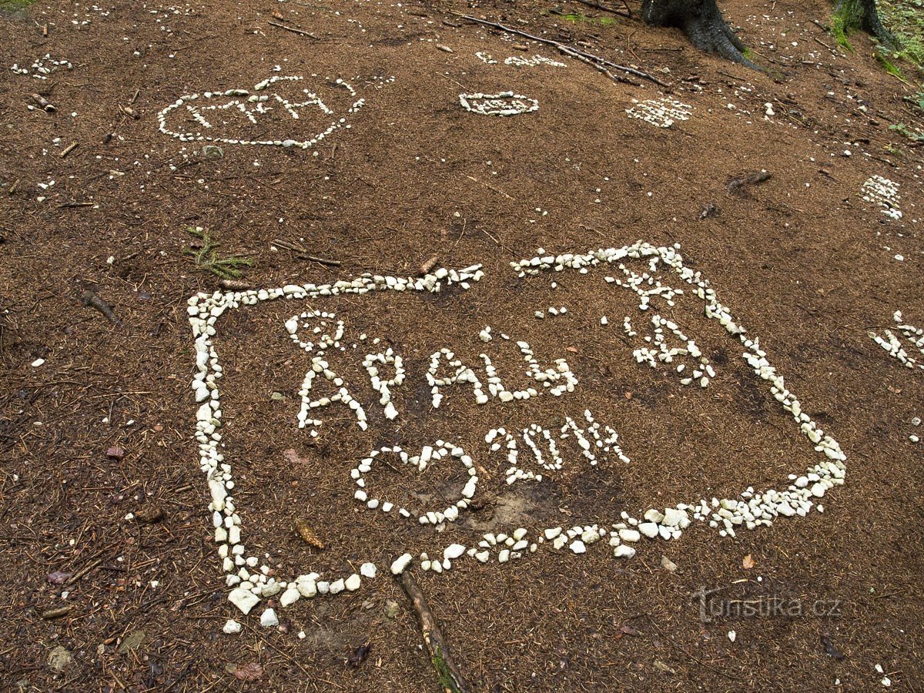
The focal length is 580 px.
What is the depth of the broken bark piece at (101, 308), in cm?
382.2
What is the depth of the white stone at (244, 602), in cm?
277.7
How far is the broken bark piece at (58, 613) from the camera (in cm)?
261.1
